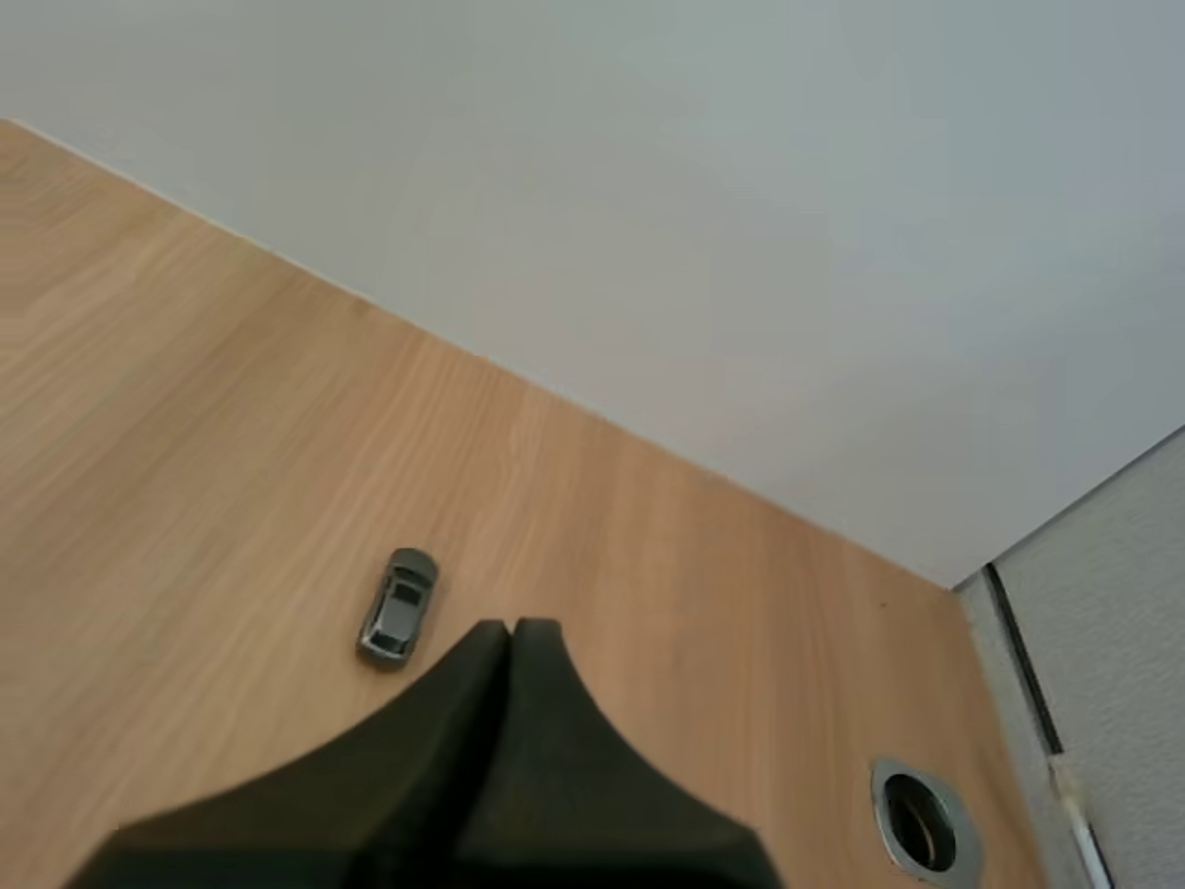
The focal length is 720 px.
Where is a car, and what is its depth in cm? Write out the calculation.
Position in the image: (393, 621)
Edge pixels: (374, 598), (422, 617)
Span in pixels = √((422 - 374)² + (617 - 598)²) = 52 px
Real span ≈ 2.5 cm
Distance from the camera = focal length · real span / span in pixels = 720 · 2.5 / 52 = 34.6 cm
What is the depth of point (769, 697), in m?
0.449
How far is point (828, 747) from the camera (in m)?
0.445
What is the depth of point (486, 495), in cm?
44.8
